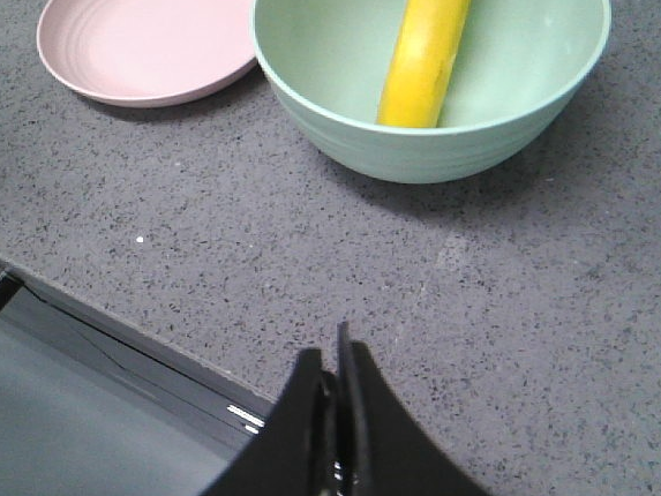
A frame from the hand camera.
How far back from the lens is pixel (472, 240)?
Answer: ~0.348 m
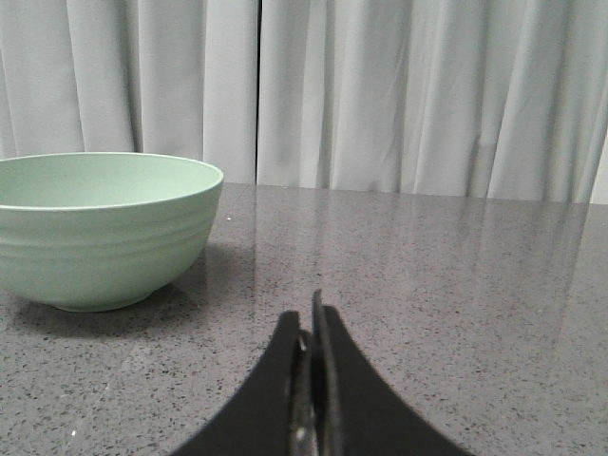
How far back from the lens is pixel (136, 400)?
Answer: ~0.264 m
